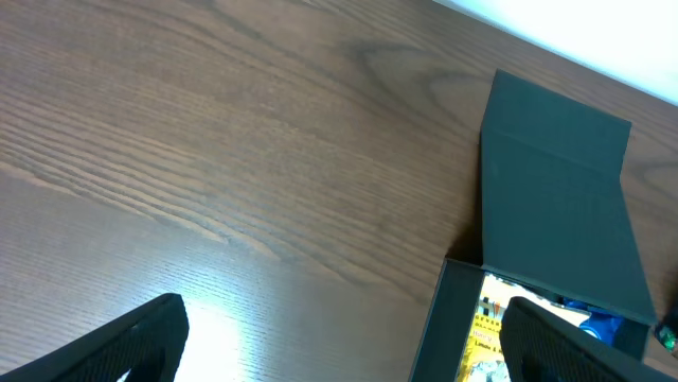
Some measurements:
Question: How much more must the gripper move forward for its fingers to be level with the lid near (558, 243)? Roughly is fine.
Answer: Still 23 centimetres.

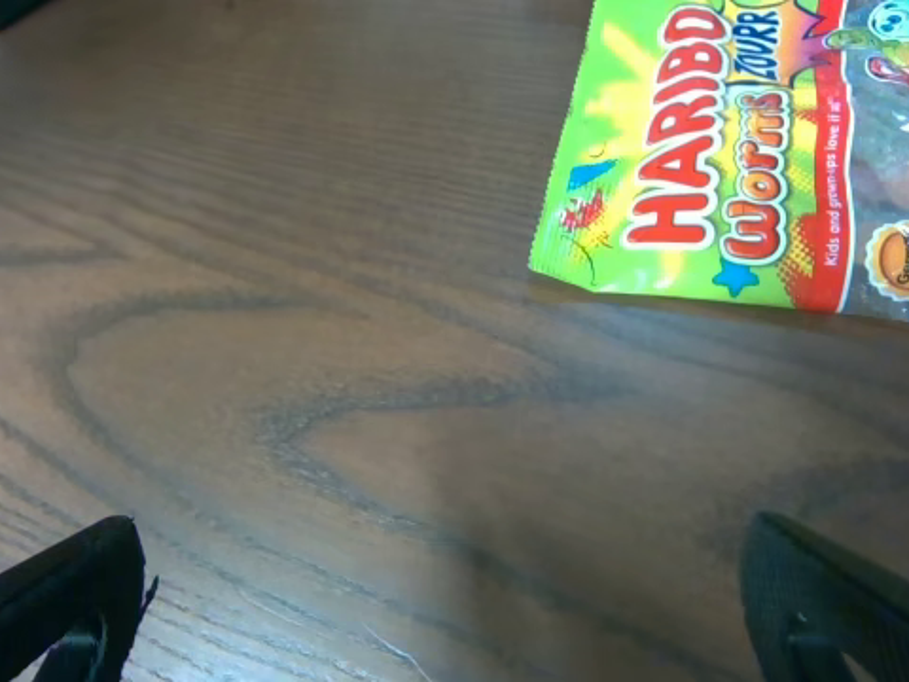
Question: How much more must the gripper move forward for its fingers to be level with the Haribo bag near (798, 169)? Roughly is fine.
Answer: Still 12 centimetres.

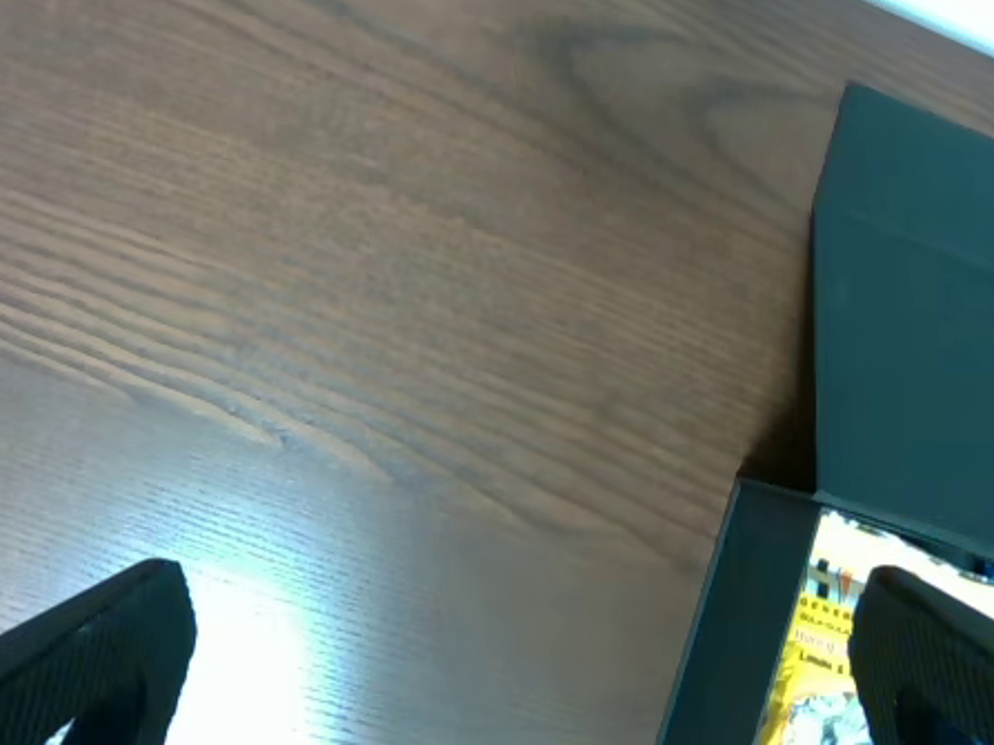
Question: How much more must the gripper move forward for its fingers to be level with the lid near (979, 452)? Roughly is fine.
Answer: Still 23 centimetres.

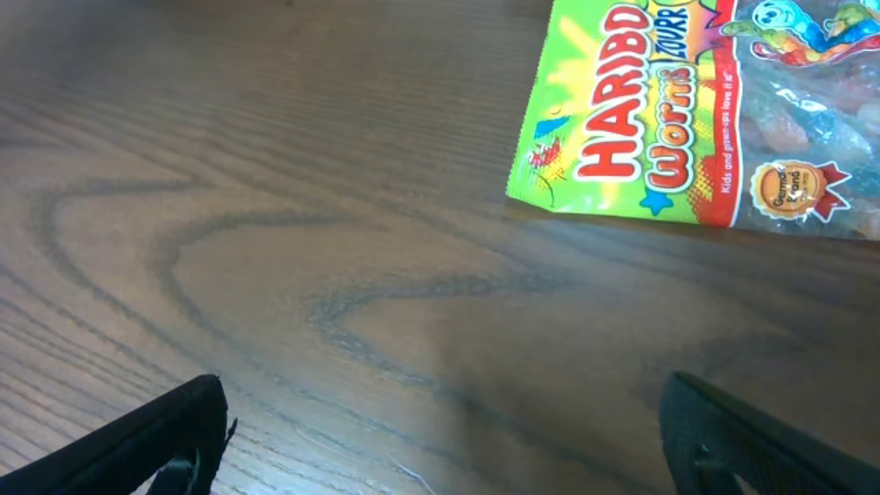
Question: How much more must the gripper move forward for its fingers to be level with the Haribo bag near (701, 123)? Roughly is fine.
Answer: Still 12 centimetres.

